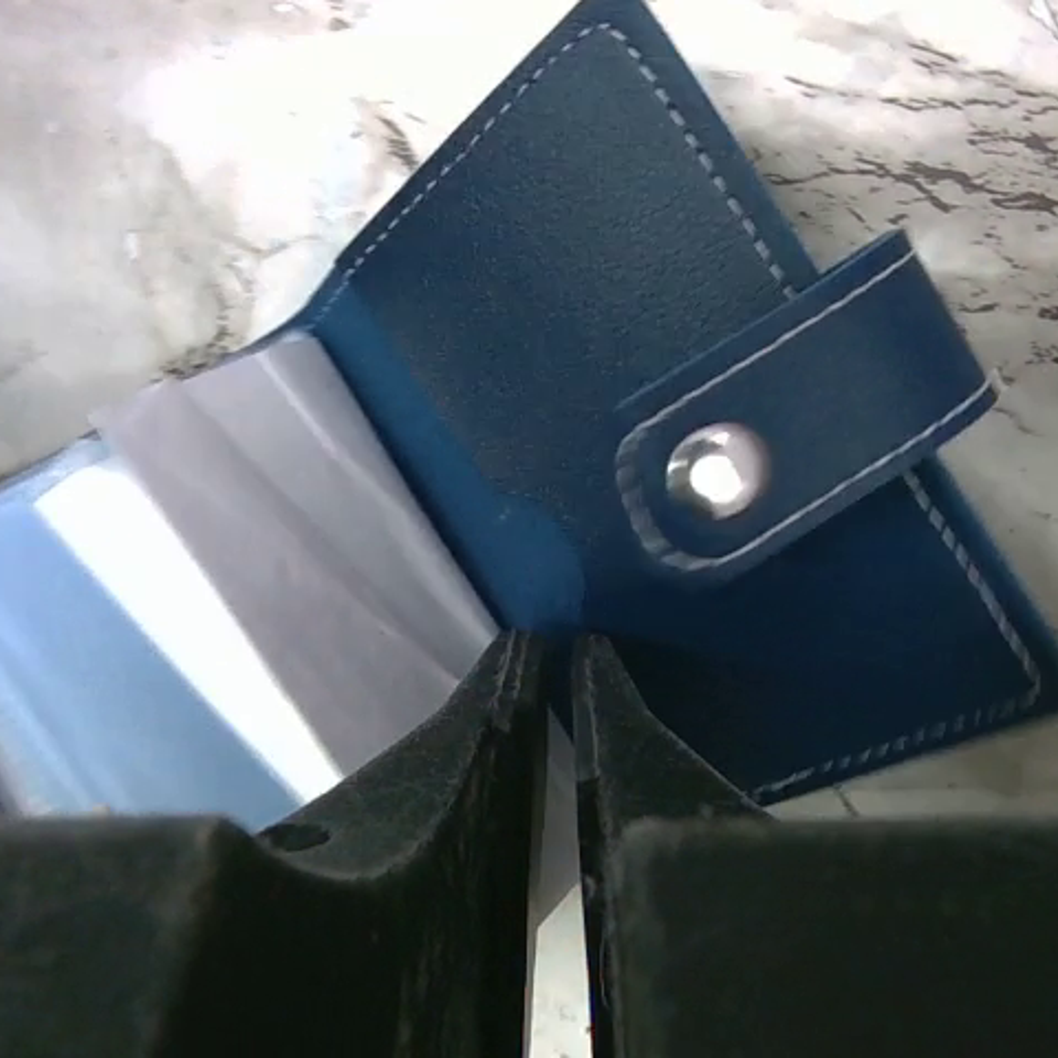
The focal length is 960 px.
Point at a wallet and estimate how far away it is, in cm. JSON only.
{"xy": [576, 314], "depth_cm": 13.4}
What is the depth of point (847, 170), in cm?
12.8
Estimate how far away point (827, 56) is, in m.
0.125
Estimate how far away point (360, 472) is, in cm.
14.7
